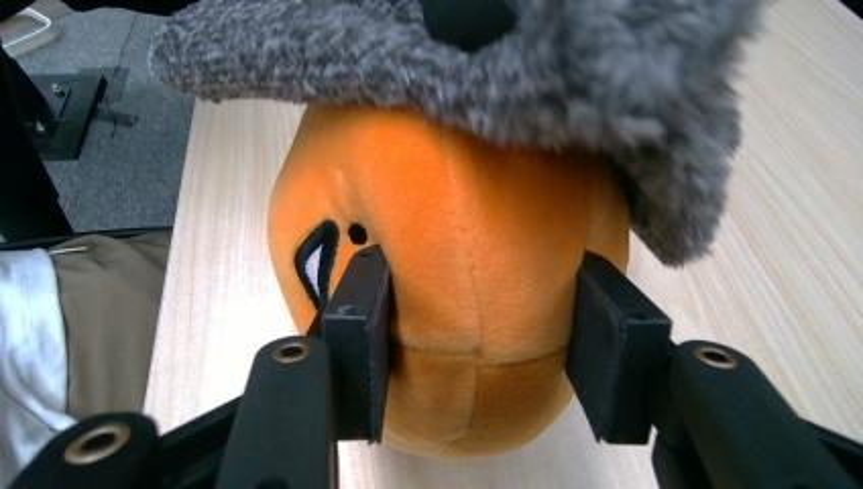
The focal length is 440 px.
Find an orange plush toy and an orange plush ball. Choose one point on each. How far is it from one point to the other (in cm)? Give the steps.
Orange plush toy: pixel (487, 155), depth ≈ 7.8 cm
Orange plush ball: pixel (483, 216), depth ≈ 7.9 cm
Gap in the image plane ≈ 1.1 cm
Depth gap = 7.9 - 7.8 = 0.1 cm
Distance = √(gap in the image plane² + depth gap²) = √(1.1² + 0.1²) = 1.1 cm
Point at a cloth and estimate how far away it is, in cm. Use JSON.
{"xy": [33, 418], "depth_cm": 22.7}
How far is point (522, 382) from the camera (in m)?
0.087
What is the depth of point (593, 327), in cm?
8.1
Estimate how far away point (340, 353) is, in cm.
7.2
